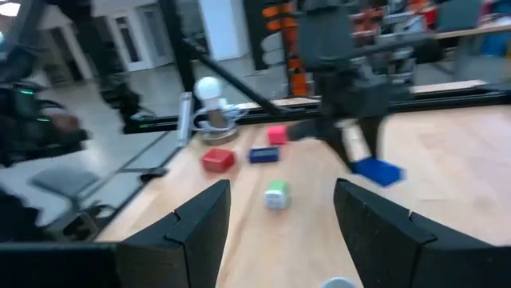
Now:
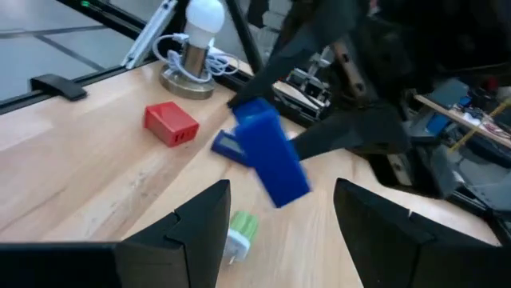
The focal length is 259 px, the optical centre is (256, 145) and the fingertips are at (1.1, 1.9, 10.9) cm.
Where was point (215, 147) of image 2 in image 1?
[251, 160]
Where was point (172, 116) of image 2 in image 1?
[217, 155]
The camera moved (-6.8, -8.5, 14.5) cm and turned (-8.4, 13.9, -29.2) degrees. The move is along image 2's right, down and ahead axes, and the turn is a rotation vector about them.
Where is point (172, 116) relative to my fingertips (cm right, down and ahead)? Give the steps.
Match in image 1: (217, 155)
Lens distortion: small
With the camera's turn undone = (217, 155) rotated by (8.4, -13.9, 29.2) degrees = (161, 79)
Disparity in y = 79 - 116 = -37 px
Pixels from centre = 79 - 145 = -66 px
Depth = (focal length × move down - pixels from centre × move ahead) / disparity = (259 × (-8.5) - (-66) × 14.5) / (-37) = (-2201.5 - (-957)) / (-37) = -1244.5 / (-37) = 33.6 cm
Right of the camera = (x - centre x) × depth / focal length = (172 - 256) × 33.6 / 259 = -10.9 cm
Down from the camera = (y - centre y) × depth / focal length = (116 - 145) × 33.6 / 259 = -3.8 cm
Offset = (right, down, depth) - fingertips = (-10.9, -3.8, 33.6) - (1.1, 1.9, 10.9) = (-12.0, -5.7, 22.7) cm
Between the fingers? no
